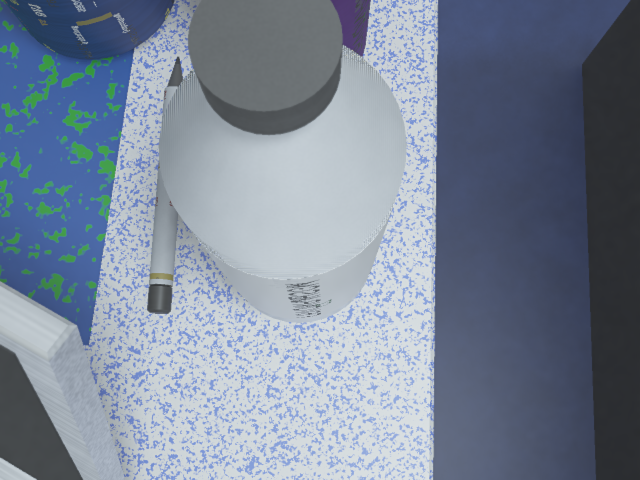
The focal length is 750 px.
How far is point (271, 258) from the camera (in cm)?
19.6
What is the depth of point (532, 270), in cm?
117.0
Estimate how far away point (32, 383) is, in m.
0.155
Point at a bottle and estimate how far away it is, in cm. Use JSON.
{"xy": [287, 173], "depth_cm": 17.2}
